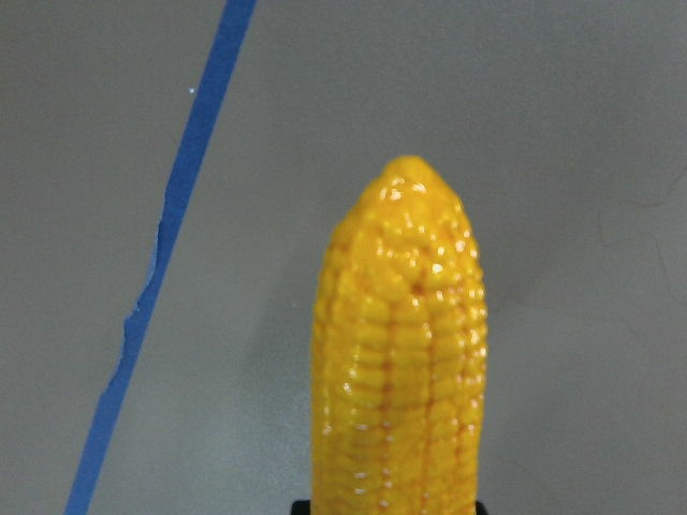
Q1. At what distance from the camera does pixel (20, 62) appear, in cm?
A1. 18.4 cm.

Q2. How far from the camera would you say pixel (66, 411) is, in cm?
A2. 22.1 cm.

Q3. Please report the distance between the lens and pixel (31, 203). Measure in cm.
A3. 19.8 cm.

Q4. Pixel (644, 340) — depth, in cm?
A4. 20.3 cm.

Q5. Can you tell how far pixel (212, 350) is from the camera, in cm?
A5. 21.1 cm.

